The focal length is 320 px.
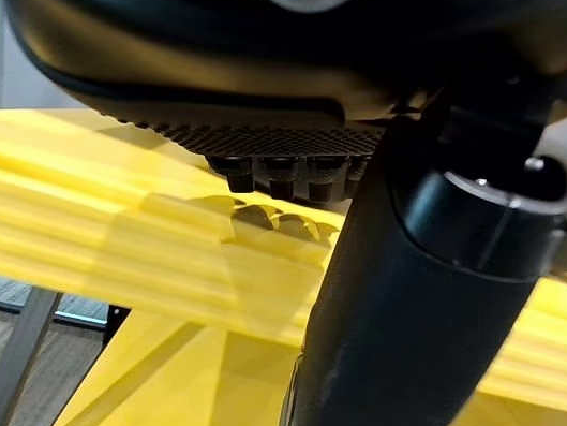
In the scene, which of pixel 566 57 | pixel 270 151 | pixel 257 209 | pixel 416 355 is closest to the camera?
pixel 566 57

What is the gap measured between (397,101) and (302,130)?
0.022m

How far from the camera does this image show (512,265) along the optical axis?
62 millimetres

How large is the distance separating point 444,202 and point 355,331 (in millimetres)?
39

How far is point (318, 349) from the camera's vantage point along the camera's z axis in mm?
89

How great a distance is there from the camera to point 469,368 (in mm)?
72

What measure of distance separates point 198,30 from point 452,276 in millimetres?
65

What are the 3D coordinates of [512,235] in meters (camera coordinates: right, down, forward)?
(0.044, 0.004, 0.059)

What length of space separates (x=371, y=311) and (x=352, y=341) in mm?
11

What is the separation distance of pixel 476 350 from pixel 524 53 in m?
0.061

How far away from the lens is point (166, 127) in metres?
0.073

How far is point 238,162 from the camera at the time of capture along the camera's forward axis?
116 mm

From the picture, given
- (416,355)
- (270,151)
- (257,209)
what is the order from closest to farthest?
(416,355) < (270,151) < (257,209)

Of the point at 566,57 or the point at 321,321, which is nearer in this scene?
the point at 566,57

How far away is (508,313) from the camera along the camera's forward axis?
0.221 ft

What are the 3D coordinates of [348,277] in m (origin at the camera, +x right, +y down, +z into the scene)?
(0.016, 0.016, 0.079)

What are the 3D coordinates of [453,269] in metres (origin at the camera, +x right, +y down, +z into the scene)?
(0.035, 0.012, 0.064)

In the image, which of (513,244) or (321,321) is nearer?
(513,244)

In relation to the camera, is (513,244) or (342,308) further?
(342,308)

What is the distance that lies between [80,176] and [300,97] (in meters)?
0.103

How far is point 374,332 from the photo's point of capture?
76mm

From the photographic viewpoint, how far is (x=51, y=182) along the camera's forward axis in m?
0.125

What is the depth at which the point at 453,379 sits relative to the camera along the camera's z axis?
7.3cm
